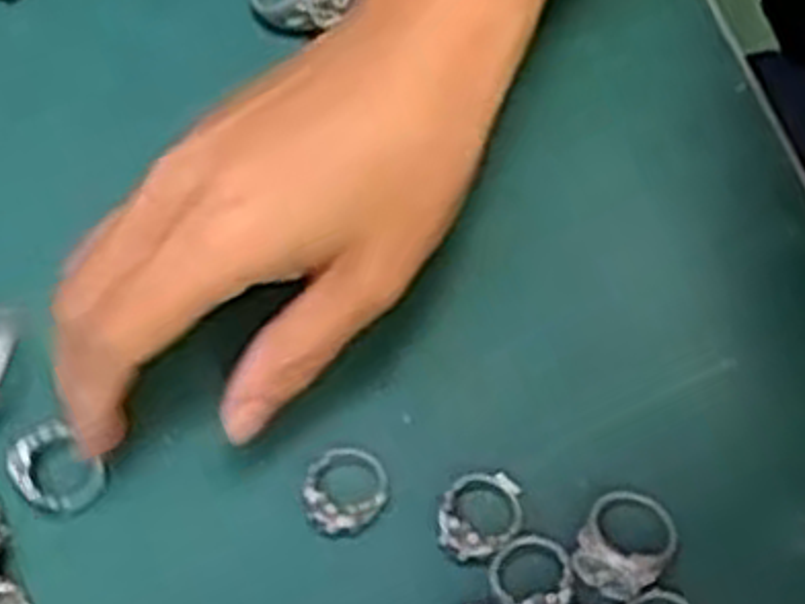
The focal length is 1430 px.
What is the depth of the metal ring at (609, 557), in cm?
38.1
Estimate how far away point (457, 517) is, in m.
0.380
